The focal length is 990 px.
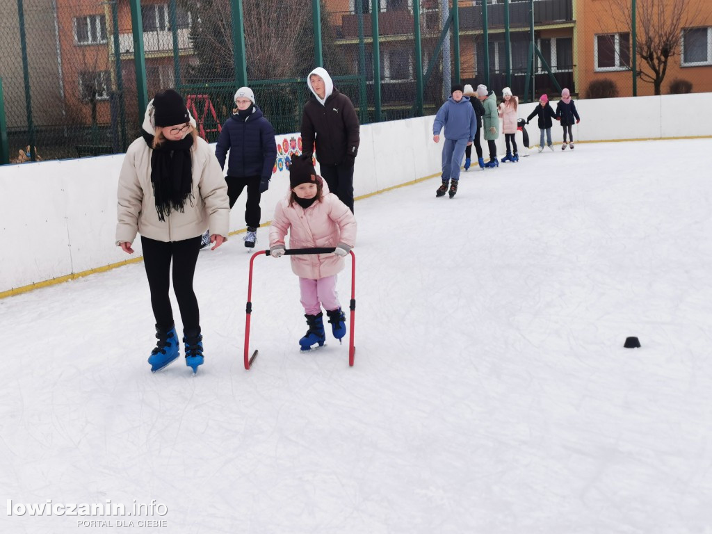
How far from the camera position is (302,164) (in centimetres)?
496

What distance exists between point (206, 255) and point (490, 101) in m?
10.1

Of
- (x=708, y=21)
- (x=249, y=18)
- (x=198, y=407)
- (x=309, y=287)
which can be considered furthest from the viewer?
(x=708, y=21)

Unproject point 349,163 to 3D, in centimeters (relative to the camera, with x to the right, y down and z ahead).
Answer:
(-6, -92, 881)

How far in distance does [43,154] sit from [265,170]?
1901 mm

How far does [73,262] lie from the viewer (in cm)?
814

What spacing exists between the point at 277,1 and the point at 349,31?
1157 mm

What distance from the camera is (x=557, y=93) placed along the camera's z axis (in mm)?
27719

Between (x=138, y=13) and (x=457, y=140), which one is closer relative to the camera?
(x=138, y=13)

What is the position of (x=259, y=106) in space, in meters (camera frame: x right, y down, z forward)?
(-1.13, -1.88, 11.66)

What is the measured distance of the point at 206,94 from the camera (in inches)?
434

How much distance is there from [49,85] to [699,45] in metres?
26.8

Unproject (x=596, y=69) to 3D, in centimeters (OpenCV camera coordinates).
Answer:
(797, -654, 3297)

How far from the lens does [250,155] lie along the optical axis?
345 inches

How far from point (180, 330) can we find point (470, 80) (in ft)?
52.6

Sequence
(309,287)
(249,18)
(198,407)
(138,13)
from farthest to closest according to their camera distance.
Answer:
(249,18) > (138,13) > (309,287) > (198,407)

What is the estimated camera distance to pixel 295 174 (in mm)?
4945

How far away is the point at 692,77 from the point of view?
31578 millimetres

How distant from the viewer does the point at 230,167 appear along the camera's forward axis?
8.87 metres

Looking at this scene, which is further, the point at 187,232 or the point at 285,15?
the point at 285,15

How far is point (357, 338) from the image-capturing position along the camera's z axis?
18.3 ft

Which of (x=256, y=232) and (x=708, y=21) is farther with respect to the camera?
(x=708, y=21)

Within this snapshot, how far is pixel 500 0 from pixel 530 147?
459cm
